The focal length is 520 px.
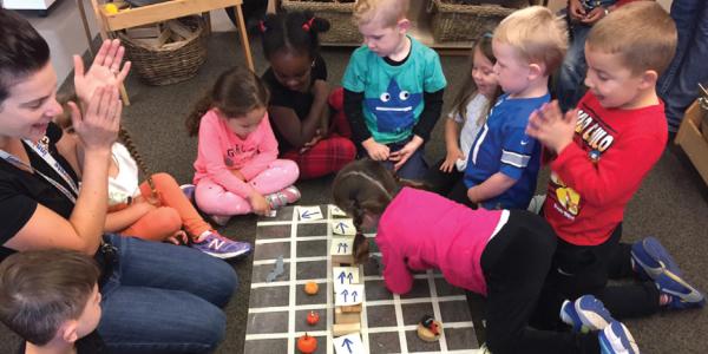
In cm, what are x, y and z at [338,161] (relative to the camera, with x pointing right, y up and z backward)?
(-6, 6, -198)

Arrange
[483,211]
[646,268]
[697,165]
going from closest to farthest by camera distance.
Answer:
[483,211]
[646,268]
[697,165]

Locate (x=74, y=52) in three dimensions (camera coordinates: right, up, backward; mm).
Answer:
(-1504, 671, -2801)

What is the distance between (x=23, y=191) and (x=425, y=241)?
899mm

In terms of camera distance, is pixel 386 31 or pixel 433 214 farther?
pixel 386 31

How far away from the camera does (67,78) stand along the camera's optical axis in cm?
256

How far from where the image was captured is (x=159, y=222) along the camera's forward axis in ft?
5.18

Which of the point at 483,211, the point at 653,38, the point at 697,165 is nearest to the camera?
the point at 653,38

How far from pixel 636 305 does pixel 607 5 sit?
1.27 meters

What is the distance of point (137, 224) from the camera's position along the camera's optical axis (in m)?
1.54

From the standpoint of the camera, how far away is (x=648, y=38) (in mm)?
1127

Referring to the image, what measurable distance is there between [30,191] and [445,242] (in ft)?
3.07

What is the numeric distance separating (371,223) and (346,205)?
0.29ft

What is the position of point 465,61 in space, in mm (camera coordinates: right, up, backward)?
(597, 616, -2781)

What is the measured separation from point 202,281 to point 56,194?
0.45 metres

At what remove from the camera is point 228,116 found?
162cm

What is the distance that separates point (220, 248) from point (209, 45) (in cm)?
158

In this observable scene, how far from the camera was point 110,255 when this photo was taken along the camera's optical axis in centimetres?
130

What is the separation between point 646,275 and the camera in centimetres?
161

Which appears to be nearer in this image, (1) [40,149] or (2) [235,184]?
(1) [40,149]

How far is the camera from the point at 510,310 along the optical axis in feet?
4.21

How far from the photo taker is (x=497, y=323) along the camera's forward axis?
1.31m

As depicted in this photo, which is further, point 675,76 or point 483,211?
point 675,76
